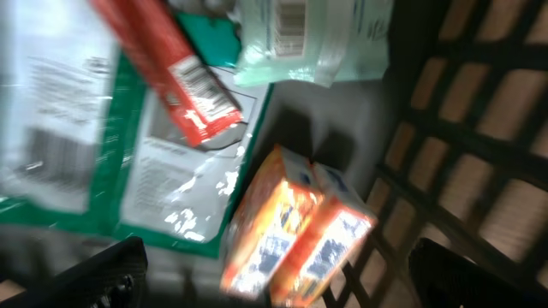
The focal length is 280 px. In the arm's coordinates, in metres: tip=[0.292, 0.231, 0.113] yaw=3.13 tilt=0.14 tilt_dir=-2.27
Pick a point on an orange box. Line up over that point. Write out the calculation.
Orange box: at (282, 198)
Spot straight below the gripper: (265, 187)
Error right in the picture ~ 0.008 m
Error up in the picture ~ -0.001 m
Picture right, in the arm's axes = (cos(yaw), sin(yaw)) = (cos(3.13), sin(3.13)) = (-1.000, 0.012)
Picture up, in the arm's axes = (-sin(yaw), cos(yaw)) = (-0.012, -1.000)
Move = error right * picture right + error up * picture up = 0.008 * (-1.000, 0.012) + (-0.001) * (-0.012, -1.000) = (-0.008, 0.001) m
New position = tip + move = (0.292, 0.231) + (-0.008, 0.001) = (0.284, 0.232) m
Distance to move = sqrt((-0.008)**2 + 0.001**2) = 0.008 m
Lined up to begin with (within 0.02 m)? 0.008 < 0.02, so yes
